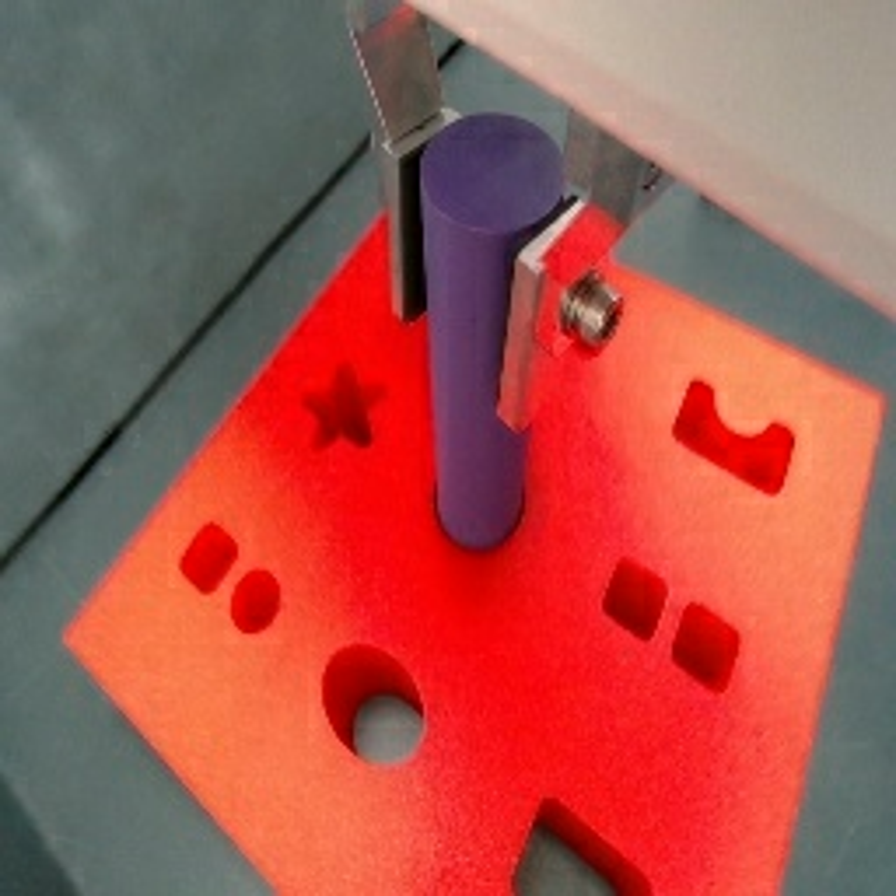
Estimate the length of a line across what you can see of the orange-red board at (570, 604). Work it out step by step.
Actual size ≈ 24.4 cm
Edges: (156, 517), (827, 659)
Size in the image = sqrt((827 - 156)^2 + (659 - 517)^2) = 686 px
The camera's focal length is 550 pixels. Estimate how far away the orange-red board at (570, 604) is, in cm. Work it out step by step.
Distance from the camera = focal length * actual size / size in the image = 550 * 24.4 / 686 = 19.6 cm
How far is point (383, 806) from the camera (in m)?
0.17
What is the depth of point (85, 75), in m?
0.28
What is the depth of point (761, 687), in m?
0.18
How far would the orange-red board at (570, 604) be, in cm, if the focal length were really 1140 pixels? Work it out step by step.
Distance from the camera = focal length * actual size / size in the image = 1140 * 24.4 / 686 = 40.5 cm
